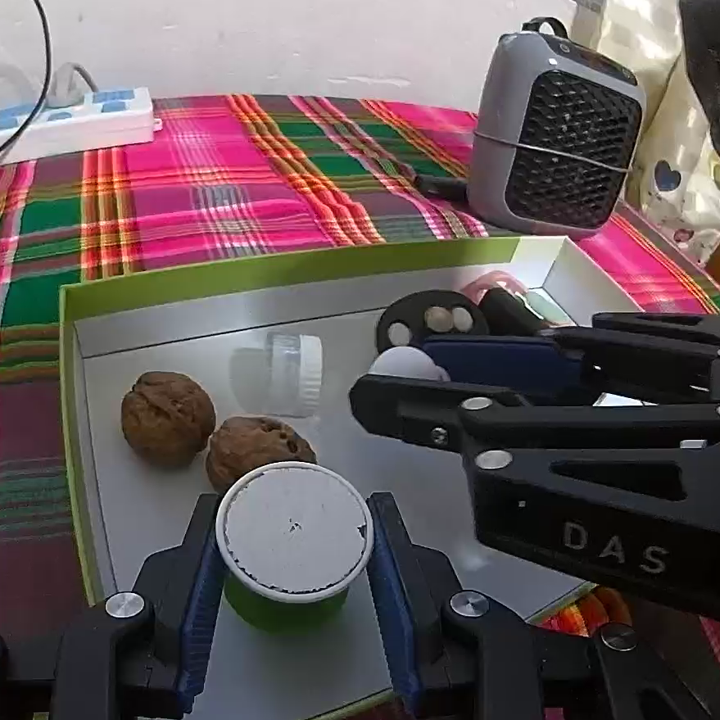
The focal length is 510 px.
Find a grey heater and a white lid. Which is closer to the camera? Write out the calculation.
Grey heater: pixel (561, 109), depth ≈ 23.2 cm
White lid: pixel (292, 523), depth ≈ 10.4 cm
Compare the depths: 10.4 < 23.2
Answer: white lid
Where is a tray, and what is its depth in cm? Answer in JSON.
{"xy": [201, 320], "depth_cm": 18.8}
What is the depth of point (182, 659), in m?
0.069
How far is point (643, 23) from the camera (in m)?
0.432
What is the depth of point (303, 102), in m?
0.438
